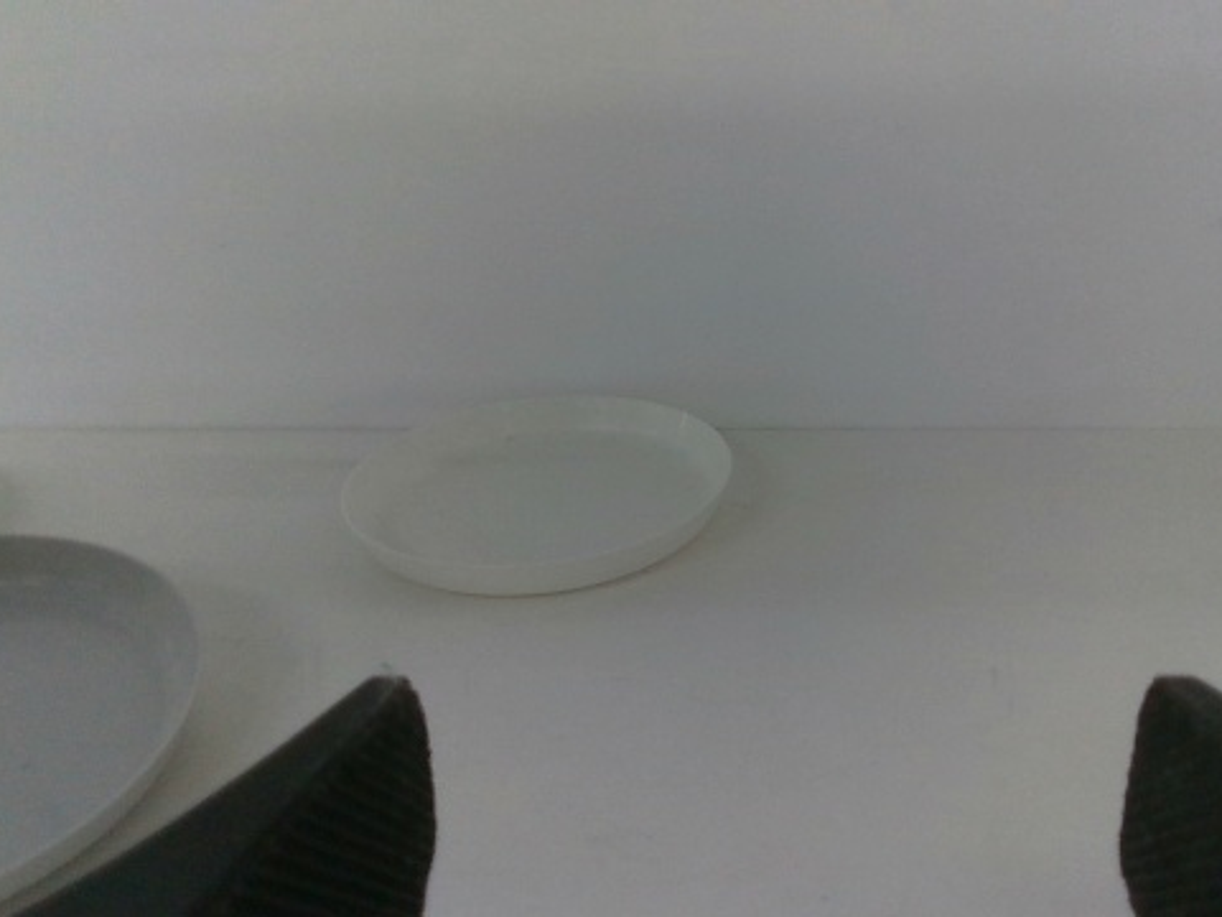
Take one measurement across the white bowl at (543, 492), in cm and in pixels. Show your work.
True span ≈ 18.3 cm
Edge pixels: (342, 509), (728, 485)
Apparent span = sqrt((728 - 342)^2 + (509 - 485)^2) = 387 px
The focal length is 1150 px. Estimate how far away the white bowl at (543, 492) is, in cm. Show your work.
Distance from the camera = focal length * true span / apparent span = 1150 * 18.3 / 387 = 54.4 cm
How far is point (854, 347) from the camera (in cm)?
62.1
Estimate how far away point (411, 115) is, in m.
0.587
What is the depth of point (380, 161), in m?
0.599
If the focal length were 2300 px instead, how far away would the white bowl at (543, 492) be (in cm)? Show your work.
Distance from the camera = focal length * true span / apparent span = 2300 * 18.3 / 387 = 108.8 cm
